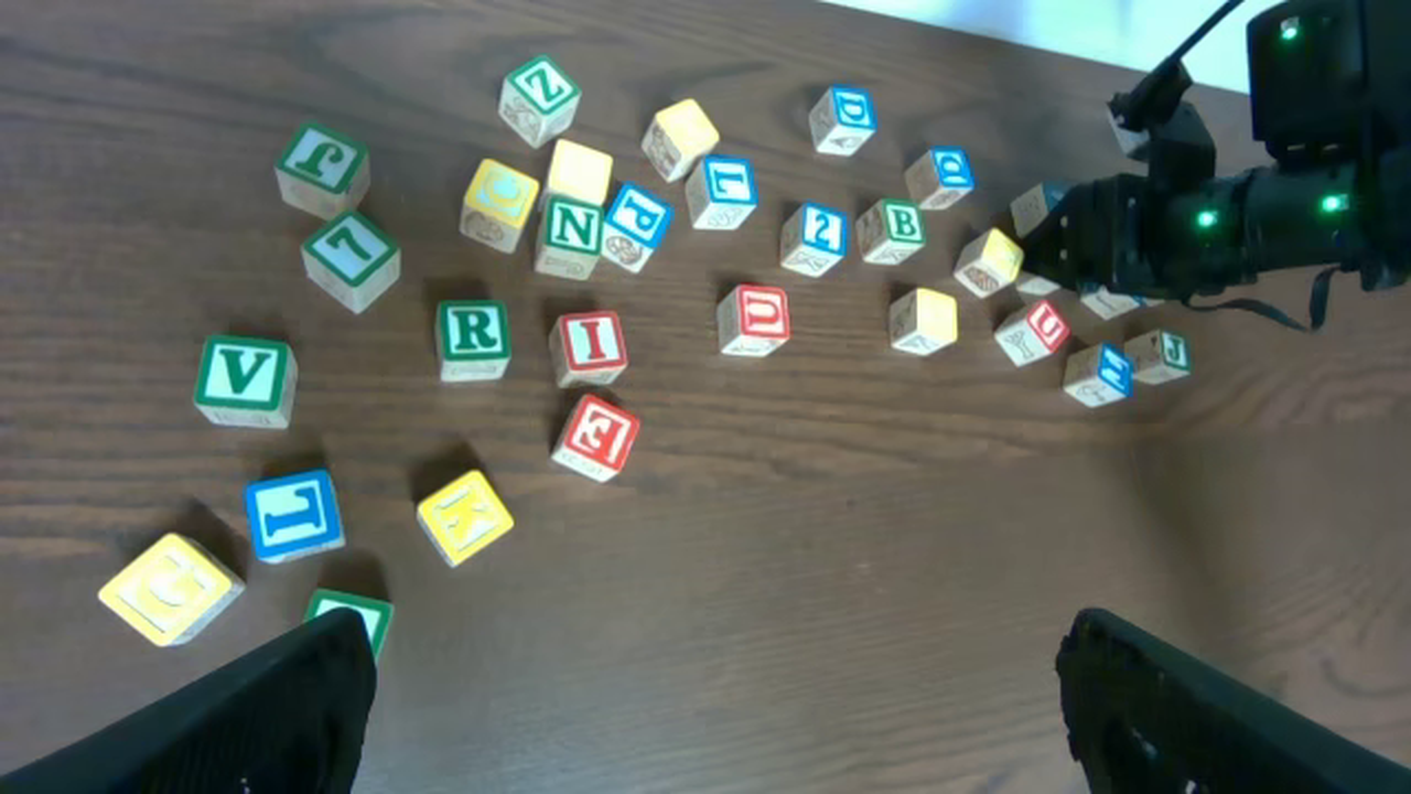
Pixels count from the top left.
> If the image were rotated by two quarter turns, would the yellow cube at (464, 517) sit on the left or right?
right
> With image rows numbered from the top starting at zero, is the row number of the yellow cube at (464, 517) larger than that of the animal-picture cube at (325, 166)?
yes
